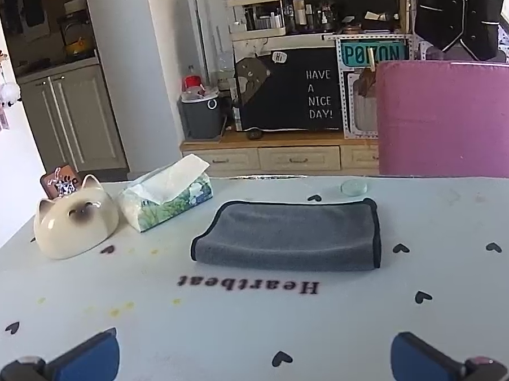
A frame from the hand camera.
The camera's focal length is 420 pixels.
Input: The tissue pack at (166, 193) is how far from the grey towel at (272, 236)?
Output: Approx. 23.5 centimetres
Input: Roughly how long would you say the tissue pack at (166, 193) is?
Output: Approx. 18.1 centimetres
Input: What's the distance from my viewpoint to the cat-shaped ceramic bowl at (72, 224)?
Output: Approx. 72.4 centimetres
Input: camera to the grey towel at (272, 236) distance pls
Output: Approx. 70.3 centimetres
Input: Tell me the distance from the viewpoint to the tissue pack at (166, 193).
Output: Approx. 79.3 centimetres
